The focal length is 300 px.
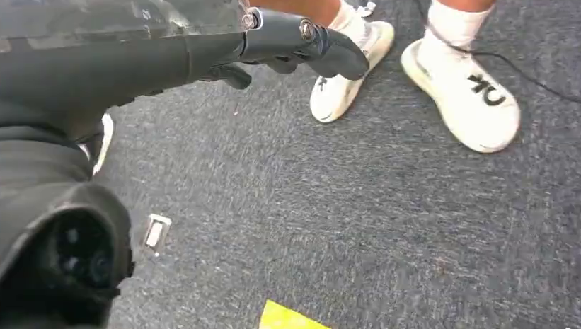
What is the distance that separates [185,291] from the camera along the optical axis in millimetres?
833

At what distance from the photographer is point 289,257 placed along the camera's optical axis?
70.3cm

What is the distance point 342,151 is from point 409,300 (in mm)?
346

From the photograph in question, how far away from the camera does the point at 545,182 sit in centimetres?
50.7

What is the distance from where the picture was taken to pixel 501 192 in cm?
53.5

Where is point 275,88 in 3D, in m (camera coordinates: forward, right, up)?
(0.911, -0.044, 0.229)

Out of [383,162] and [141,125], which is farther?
[141,125]

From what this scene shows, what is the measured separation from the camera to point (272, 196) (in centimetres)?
78.9

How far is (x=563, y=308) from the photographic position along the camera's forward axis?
1.453ft

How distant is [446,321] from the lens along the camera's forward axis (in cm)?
51.1

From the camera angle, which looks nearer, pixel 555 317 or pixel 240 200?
pixel 555 317

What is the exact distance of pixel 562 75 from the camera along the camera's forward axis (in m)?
0.55

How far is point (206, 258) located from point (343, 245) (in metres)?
0.40

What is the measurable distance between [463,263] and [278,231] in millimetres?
399

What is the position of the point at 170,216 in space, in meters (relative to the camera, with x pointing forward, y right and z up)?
(0.969, -0.381, -0.167)

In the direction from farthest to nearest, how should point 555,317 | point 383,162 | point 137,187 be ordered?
1. point 137,187
2. point 383,162
3. point 555,317

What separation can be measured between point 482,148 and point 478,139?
18 mm

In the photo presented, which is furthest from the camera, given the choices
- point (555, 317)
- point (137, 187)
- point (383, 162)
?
point (137, 187)

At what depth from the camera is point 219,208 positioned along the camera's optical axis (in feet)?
2.86

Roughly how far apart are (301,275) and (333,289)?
8.0 centimetres

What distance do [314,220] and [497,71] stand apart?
0.49 metres

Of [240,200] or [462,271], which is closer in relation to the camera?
[462,271]

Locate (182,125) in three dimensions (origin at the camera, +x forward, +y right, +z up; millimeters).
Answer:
(1097, -390, 140)
